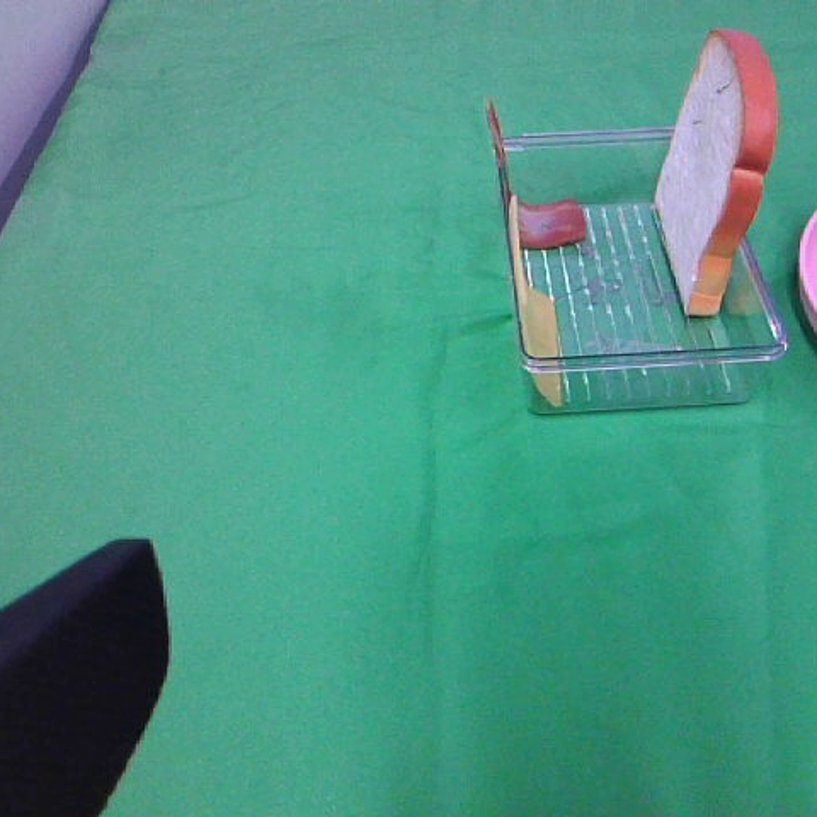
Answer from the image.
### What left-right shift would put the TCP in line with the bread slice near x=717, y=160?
My estimate is 11.9 cm right.

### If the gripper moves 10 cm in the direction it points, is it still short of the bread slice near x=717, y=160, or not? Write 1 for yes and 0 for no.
1

